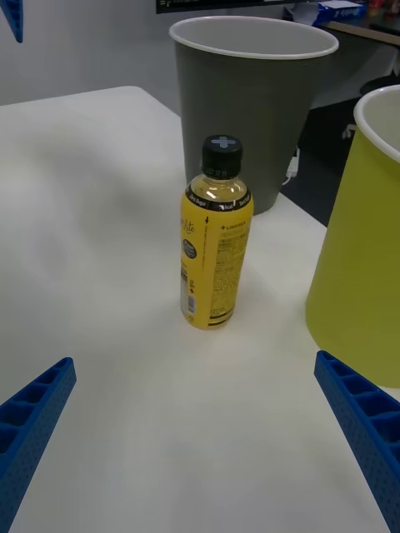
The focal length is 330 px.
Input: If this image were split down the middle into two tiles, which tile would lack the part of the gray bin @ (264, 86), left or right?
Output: Left.
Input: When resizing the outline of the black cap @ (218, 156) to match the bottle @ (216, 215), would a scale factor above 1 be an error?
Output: No.
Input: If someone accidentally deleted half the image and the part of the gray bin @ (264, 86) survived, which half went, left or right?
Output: Left.
